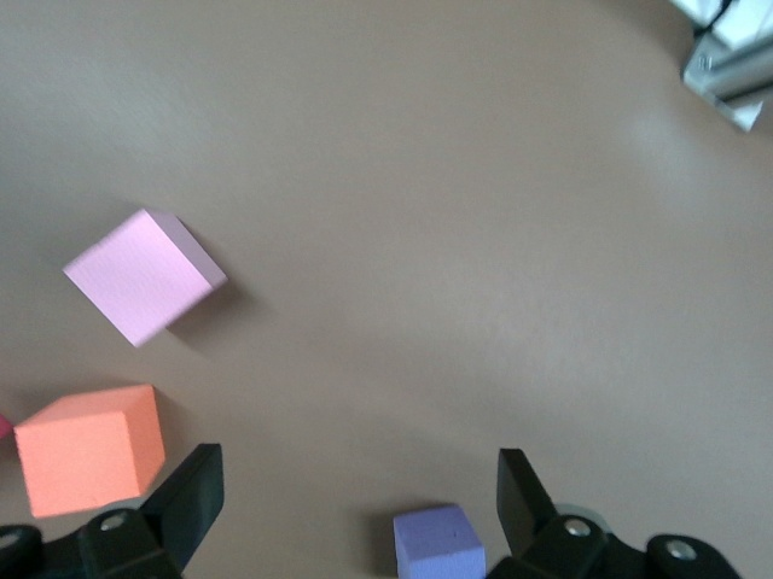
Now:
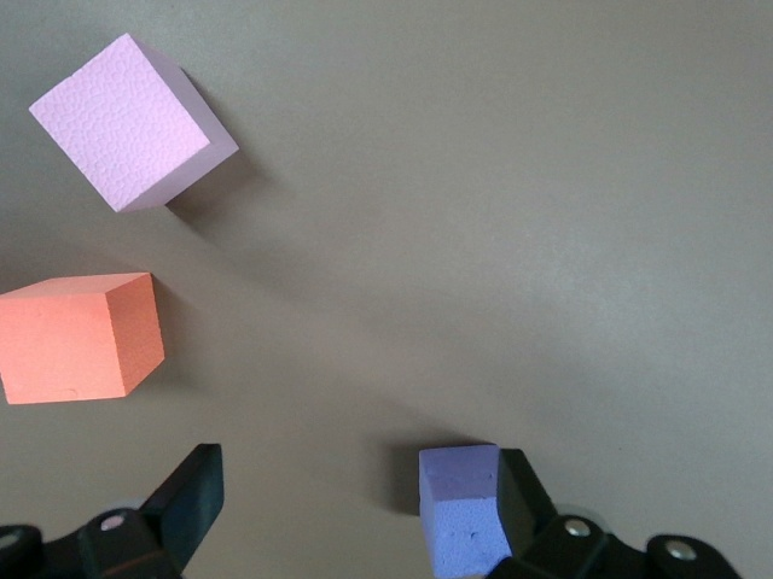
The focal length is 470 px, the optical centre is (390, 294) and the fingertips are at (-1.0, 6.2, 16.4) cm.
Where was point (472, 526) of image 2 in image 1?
out of view
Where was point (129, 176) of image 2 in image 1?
[143, 314]
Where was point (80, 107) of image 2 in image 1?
[105, 266]
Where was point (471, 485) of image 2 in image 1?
[440, 544]
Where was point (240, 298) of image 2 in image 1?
[231, 399]
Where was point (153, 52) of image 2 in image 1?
[161, 216]
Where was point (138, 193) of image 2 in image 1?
[150, 326]
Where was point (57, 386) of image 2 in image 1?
[78, 496]
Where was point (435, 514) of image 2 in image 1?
[411, 573]
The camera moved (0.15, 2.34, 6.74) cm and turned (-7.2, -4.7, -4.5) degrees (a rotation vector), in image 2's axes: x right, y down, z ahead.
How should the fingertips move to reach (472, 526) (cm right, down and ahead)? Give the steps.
Match in image 1: out of view, so can't triangulate
Depth by eye ≈ 29.0 cm
Right of the camera ≈ 5.1 cm
Down from the camera ≈ 14.5 cm
From the fingertips = (right, down, depth) − fingertips = (5.1, 14.5, 29.0) − (-1.0, 6.2, 16.4) = (6.1, 8.3, 12.6) cm
If I closed now, would that point be between the fingertips? no
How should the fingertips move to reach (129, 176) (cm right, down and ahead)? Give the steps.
Match in image 1: (143, 314)
Lens distortion: small
Without the rotation = (143, 314) rotated by (7.2, 4.7, 4.5) degrees = (191, 238)
Shift in x = 191 − 129 = 62 px
Pixels from centre = 191 − 390 = -199 px
Depth = (focal length × move right − pixels from centre × move ahead) ÷ shift = (470 × 0.15 − (-199) × 6.74) ÷ 62 = (70.5 − (-1341.26)) ÷ 62 = 1411.76 ÷ 62 = 22.8 cm
Right of the camera = (x − centre x) × depth ÷ focal length = (129 − 390) × 22.8 ÷ 470 = -12.7 cm
Down from the camera = (y − centre y) × depth ÷ focal length = (176 − 294) × 22.8 ÷ 470 = -5.7 cm
From the fingertips = (right, down, depth) − fingertips = (-12.7, -5.7, 22.8) − (-1.0, 6.2, 16.4) = (-11.7, -11.9, 6.4) cm
If I closed now, would that point be between the fingertips? no
